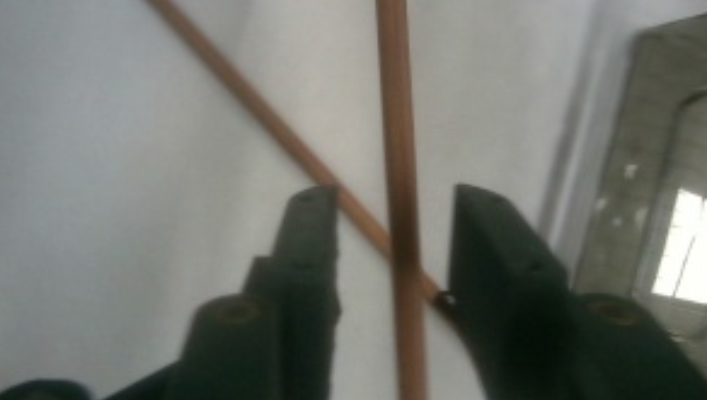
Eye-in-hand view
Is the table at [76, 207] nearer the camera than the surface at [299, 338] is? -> No.
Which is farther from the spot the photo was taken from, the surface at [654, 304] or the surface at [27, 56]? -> The surface at [654, 304].
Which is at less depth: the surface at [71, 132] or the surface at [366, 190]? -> The surface at [71, 132].
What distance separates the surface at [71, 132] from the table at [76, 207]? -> 2cm.
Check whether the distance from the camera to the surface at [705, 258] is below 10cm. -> No.
